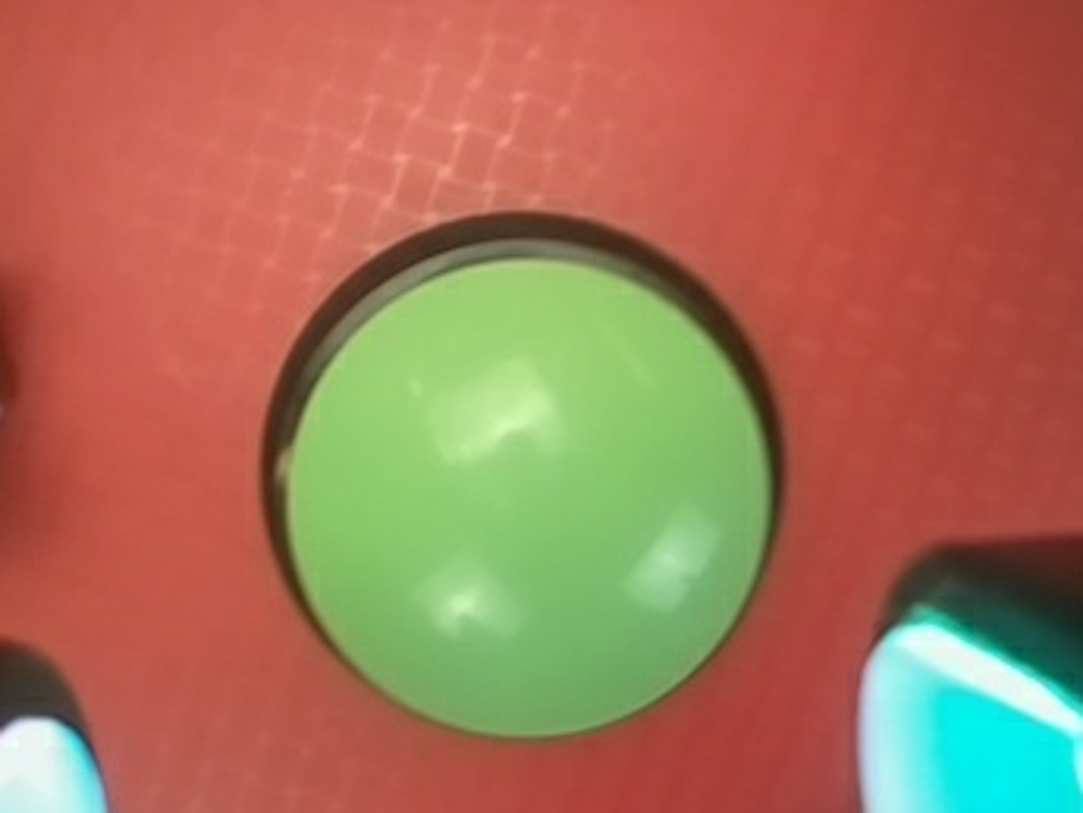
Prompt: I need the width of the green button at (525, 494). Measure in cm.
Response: To grasp the green button at (525, 494), the gripper must open about 7.4 centimetres.

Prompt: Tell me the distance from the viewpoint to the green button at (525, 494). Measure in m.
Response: From the lens, the green button at (525, 494) is about 0.147 metres away.

